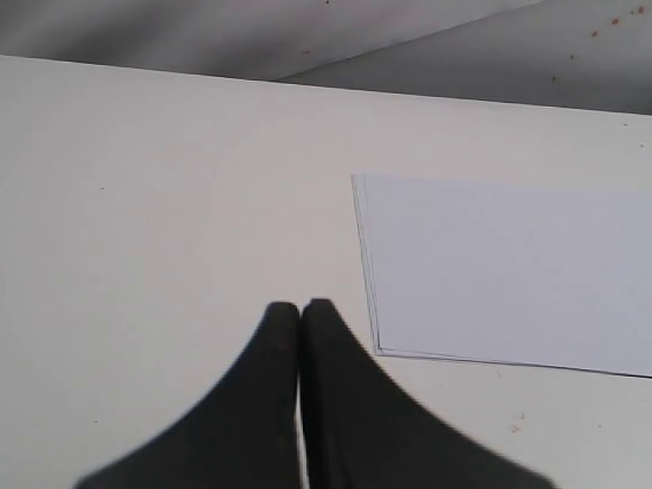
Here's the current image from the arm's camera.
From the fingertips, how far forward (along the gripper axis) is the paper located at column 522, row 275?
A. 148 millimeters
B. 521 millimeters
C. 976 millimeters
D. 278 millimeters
D.
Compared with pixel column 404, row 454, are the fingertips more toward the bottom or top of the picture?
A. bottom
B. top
B.
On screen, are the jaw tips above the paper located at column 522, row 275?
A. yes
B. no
B.
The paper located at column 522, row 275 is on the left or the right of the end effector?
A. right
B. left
A.
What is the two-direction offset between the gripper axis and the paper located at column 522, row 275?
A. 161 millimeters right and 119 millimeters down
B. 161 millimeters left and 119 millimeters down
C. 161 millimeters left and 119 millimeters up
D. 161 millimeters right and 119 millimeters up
A.
